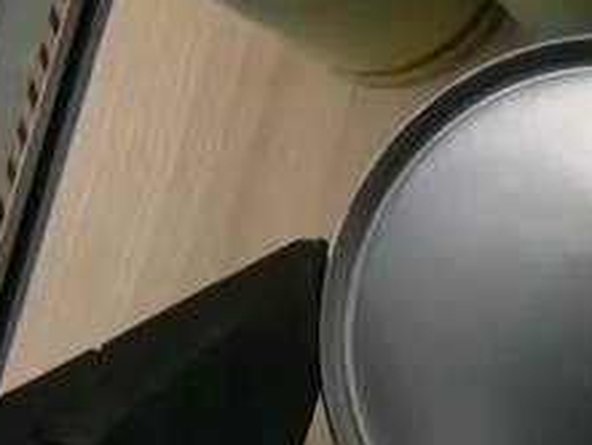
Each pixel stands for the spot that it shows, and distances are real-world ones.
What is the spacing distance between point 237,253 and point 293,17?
80 mm

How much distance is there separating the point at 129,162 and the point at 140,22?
0.041 m

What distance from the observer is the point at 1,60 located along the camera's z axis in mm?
1586

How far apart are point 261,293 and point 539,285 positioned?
0.030 meters

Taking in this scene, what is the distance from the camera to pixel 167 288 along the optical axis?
246 mm

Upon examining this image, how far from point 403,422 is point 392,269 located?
0.056 feet

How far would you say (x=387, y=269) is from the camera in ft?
0.338

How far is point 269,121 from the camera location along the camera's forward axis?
0.787 feet

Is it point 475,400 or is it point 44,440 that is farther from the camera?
point 475,400

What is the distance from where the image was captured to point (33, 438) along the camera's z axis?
6.8 cm

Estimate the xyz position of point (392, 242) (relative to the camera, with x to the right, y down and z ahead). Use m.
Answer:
(0.011, 0.002, 0.103)

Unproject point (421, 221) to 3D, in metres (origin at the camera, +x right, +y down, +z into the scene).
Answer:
(0.015, 0.000, 0.102)

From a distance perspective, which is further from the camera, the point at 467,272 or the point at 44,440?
the point at 467,272

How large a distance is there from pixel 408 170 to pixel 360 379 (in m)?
0.025

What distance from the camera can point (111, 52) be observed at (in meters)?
0.270

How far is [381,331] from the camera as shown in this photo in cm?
10.2

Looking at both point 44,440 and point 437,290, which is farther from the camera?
point 437,290

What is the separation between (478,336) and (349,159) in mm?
132

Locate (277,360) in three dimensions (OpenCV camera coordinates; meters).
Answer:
(-0.001, 0.014, 0.093)

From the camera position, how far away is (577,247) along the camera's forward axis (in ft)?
0.310

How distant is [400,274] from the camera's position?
102 mm
